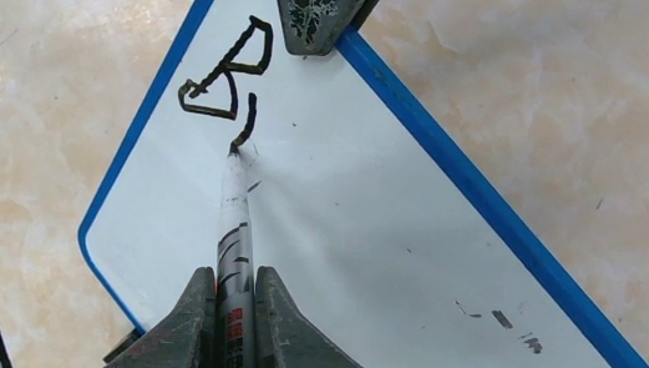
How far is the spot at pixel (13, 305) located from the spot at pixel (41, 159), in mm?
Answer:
90 millimeters
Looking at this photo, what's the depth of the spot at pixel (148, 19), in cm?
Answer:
31.9 centimeters
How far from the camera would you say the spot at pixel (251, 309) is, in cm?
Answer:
11.4 centimeters
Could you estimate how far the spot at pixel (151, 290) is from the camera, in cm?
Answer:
25.5 centimeters
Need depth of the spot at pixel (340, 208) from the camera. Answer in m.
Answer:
0.168 meters
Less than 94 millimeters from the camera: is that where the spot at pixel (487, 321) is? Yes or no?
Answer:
no
